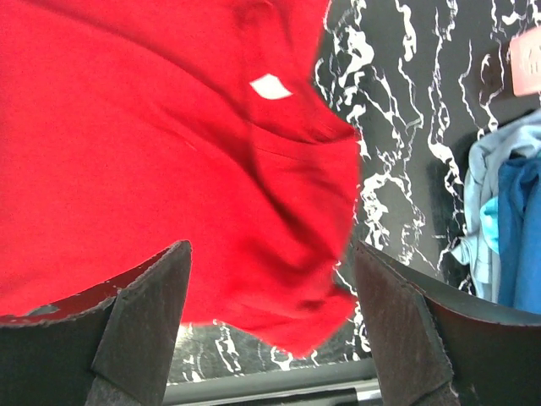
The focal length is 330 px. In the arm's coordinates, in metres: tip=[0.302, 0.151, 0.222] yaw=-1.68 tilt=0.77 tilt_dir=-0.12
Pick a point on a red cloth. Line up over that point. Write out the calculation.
Red cloth: at (141, 144)
Spot straight below the gripper: (271, 206)
Error right in the picture: about -0.133 m
Error up in the picture: about 0.065 m
Picture right, in the arm's axes = (cos(yaw), sin(yaw)) = (cos(-1.68), sin(-1.68)) = (-0.109, -0.994)
Picture up, in the arm's axes = (-sin(yaw), cos(yaw)) = (0.994, -0.109)
Move = error right * picture right + error up * picture up = -0.133 * (-0.109, -0.994) + 0.065 * (0.994, -0.109) = (0.079, 0.125) m
Goal = tip + move = (0.302, 0.151) + (0.079, 0.125) = (0.381, 0.276) m
Length of the move = sqrt(0.079^2 + 0.125^2) = 0.148 m
Lined up already (within 0.02 m)? 0.148 >= 0.02, so no
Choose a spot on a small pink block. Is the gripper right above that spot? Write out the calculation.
Small pink block: at (525, 46)
Spot straight below the gripper: (271, 206)
Error right in the picture: about 0.253 m
Error up in the picture: about 0.157 m
Picture right, in the arm's axes = (cos(yaw), sin(yaw)) = (cos(-1.68), sin(-1.68)) = (-0.109, -0.994)
Picture up, in the arm's axes = (-sin(yaw), cos(yaw)) = (0.994, -0.109)
Move = error right * picture right + error up * picture up = 0.253 * (-0.109, -0.994) + 0.157 * (0.994, -0.109) = (0.128, -0.269) m
Goal = tip + move = (0.302, 0.151) + (0.128, -0.269) = (0.430, -0.118) m
Length of the move = sqrt(0.128^2 + (-0.269)^2) = 0.298 m
Lined up (within 0.02 m)? 0.298 >= 0.02, so no
